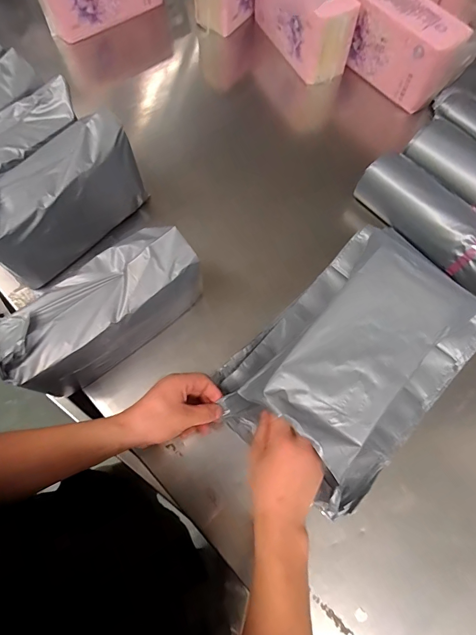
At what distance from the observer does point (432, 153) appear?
0.634 meters

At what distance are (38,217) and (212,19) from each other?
63.4 centimetres

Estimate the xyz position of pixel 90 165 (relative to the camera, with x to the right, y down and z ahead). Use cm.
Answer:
(-20.0, -20.6, 50.7)

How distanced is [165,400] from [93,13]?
0.803 meters

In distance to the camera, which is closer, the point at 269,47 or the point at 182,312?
the point at 182,312

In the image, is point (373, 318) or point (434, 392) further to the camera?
point (434, 392)

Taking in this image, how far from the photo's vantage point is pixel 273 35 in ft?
2.614

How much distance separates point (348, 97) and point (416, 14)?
0.181 m

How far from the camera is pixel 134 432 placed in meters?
0.421

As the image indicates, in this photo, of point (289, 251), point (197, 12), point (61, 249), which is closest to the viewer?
point (61, 249)

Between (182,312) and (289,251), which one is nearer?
(182,312)

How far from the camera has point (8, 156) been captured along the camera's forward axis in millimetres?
525

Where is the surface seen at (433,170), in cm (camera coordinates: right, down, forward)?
(33.7, -25.2, 63.5)

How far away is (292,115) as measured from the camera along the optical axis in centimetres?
83.2

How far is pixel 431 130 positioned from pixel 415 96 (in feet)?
0.458

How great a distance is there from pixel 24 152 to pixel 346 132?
25.48 inches

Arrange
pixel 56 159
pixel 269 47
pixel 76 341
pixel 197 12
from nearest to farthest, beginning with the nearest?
pixel 76 341 → pixel 56 159 → pixel 197 12 → pixel 269 47

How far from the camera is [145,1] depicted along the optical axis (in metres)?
0.798

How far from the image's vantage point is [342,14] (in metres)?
0.662

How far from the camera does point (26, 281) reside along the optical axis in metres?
0.559

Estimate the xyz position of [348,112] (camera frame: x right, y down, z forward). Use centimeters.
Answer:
(24.5, -45.1, 81.7)

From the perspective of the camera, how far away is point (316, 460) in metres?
0.405

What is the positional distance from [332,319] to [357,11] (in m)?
0.607
